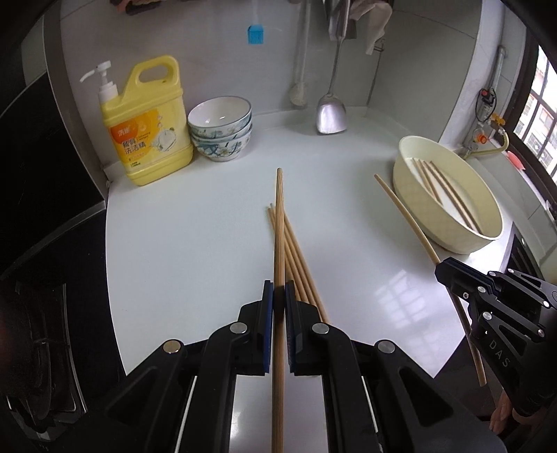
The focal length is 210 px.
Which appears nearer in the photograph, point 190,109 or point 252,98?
point 190,109

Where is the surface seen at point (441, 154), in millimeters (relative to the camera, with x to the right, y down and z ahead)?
(412, -197, 393)

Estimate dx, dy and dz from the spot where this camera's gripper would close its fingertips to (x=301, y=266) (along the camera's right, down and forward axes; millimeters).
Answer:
(30, 9, 141)

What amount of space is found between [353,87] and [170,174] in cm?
54.2

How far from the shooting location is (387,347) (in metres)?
0.060

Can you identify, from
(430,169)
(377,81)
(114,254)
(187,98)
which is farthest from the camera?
(377,81)

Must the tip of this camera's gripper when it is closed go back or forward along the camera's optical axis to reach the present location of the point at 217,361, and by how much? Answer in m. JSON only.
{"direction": "back", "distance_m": 0.075}

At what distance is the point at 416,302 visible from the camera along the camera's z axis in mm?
248

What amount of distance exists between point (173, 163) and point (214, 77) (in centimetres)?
19.1

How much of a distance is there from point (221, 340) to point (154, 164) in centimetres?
36.1

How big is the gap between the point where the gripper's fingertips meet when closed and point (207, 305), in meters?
0.146

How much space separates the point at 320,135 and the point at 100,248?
52.1cm

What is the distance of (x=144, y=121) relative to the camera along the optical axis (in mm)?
252

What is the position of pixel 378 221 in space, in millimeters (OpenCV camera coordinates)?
(167, -18, 328)

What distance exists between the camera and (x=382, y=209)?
0.345m

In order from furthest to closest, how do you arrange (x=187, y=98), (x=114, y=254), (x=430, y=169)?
(x=430, y=169)
(x=187, y=98)
(x=114, y=254)

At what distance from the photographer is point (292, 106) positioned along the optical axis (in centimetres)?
46.4

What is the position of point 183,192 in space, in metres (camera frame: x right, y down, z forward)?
(-0.163, -0.069, 0.340)

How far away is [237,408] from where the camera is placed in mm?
169

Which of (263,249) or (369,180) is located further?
(369,180)

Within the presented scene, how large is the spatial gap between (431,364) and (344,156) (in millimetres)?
425

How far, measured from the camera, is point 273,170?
383mm

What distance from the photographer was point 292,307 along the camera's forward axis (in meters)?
0.091

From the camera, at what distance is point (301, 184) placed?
0.364m

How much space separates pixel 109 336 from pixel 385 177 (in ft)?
1.833

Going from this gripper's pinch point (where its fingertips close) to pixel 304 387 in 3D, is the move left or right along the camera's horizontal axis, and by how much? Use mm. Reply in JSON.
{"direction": "right", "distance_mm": 29}

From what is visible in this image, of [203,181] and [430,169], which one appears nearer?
[203,181]
